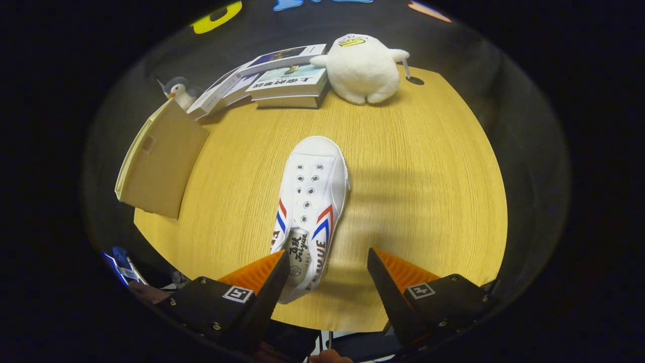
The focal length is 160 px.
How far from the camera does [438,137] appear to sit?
242mm

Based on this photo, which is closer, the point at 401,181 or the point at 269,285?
the point at 269,285

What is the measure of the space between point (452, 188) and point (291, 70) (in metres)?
0.423

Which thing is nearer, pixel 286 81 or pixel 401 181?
pixel 401 181

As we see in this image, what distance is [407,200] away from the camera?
216mm

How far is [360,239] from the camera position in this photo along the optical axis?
0.685 feet

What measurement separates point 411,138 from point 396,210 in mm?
147

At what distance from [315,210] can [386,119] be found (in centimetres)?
23.4

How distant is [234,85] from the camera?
33.8 cm

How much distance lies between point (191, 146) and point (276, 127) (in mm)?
234

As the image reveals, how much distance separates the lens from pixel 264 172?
0.270 meters

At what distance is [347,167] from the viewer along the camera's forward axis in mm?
248

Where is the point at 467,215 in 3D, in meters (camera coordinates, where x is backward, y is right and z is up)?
(-0.189, 0.220, -0.050)

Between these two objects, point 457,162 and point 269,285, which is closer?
point 269,285

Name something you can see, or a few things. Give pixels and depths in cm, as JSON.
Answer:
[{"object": "round wooden table", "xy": [428, 202], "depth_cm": 20.9}]

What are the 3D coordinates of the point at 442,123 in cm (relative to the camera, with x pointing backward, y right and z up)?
(-25.1, 23.2, 15.0)

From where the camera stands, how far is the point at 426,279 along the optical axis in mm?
79

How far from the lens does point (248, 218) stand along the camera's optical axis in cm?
24.5
